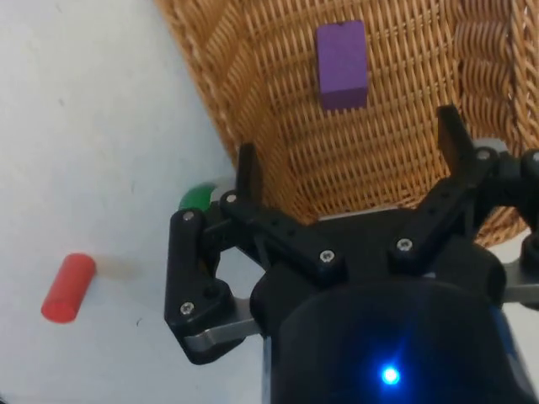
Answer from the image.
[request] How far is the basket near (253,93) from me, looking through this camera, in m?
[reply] About 0.341 metres.
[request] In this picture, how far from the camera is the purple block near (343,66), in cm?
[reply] I'd say 32.0 centimetres.
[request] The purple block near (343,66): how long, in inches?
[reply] That's around 2.2 inches.
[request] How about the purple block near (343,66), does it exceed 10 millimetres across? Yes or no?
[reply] yes
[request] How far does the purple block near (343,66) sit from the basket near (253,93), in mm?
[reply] They're about 61 millimetres apart.
